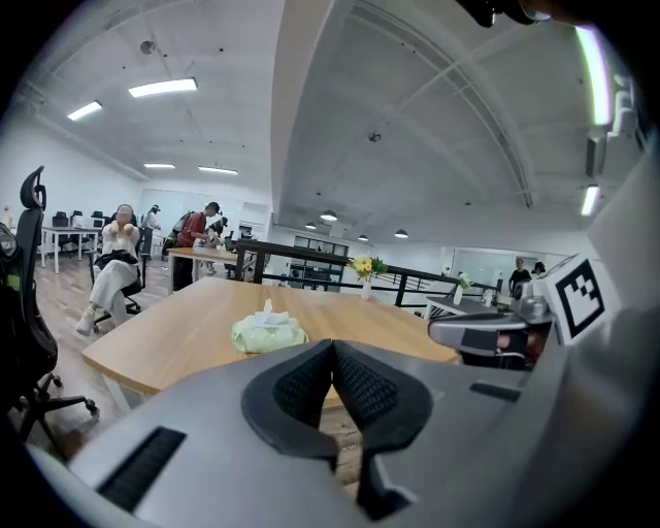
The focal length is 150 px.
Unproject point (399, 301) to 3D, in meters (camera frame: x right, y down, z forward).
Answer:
(0.763, 0.410, 1.600)

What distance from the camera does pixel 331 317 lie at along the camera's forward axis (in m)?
0.644

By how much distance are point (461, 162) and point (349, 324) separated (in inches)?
171.83

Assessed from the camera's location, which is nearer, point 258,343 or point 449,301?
point 258,343

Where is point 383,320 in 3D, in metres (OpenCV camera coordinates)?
(0.256, 0.270, 0.705)

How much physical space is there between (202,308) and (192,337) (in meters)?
0.184

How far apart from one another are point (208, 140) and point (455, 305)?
6.542 m

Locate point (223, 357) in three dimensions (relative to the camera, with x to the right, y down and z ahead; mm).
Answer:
(-234, 205, 274)

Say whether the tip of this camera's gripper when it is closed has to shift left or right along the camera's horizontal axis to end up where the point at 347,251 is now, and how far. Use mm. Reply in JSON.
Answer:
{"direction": "right", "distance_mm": 899}

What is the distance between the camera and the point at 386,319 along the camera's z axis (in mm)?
721

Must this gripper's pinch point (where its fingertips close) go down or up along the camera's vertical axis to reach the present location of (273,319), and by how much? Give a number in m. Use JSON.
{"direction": "down", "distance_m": 0.084}

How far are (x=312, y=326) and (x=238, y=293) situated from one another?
41.6 cm

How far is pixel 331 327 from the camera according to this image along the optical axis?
54.8cm

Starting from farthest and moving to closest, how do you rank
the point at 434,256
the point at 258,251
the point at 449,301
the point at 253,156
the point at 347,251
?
the point at 347,251
the point at 434,256
the point at 253,156
the point at 449,301
the point at 258,251

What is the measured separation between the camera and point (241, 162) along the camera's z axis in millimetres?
4371

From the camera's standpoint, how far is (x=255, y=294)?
729 millimetres

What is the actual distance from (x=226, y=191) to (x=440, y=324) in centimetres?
651.4

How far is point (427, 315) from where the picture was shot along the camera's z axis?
1558mm

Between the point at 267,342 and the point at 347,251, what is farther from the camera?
the point at 347,251

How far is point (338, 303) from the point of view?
0.855 m

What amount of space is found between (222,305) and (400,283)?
160.8 cm

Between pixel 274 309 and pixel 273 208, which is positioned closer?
pixel 274 309

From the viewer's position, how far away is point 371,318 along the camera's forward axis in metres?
0.709

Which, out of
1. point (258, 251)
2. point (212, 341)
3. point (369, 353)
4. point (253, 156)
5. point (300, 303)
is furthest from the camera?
point (253, 156)

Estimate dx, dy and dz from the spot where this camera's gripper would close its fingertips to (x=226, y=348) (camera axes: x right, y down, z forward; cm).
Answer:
(-25.5, 14.8, 19.7)

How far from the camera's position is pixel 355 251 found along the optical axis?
8203mm

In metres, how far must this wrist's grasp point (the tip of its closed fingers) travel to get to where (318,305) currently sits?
0.665
